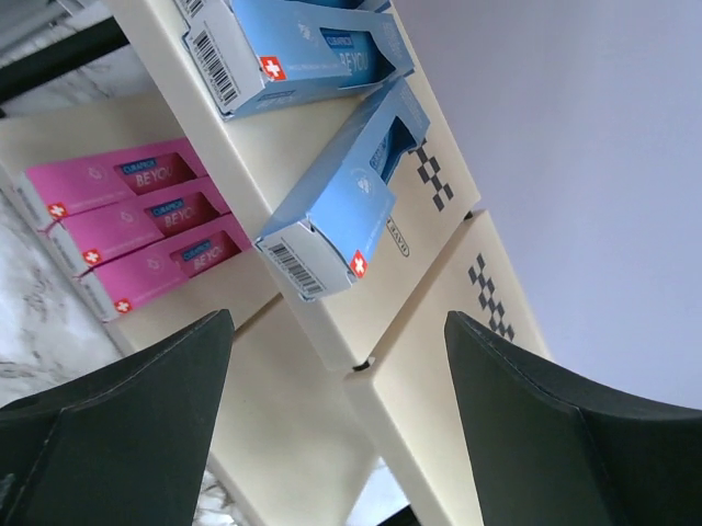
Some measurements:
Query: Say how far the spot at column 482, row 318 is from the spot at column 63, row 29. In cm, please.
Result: 43.3 cm
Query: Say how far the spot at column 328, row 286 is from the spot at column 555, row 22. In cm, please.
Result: 33.7 cm
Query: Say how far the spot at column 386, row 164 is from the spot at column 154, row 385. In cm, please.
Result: 19.1 cm
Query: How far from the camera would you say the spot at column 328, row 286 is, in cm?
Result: 17.8 cm
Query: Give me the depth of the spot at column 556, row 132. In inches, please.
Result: 16.8 in
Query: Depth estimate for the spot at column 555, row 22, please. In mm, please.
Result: 362 mm
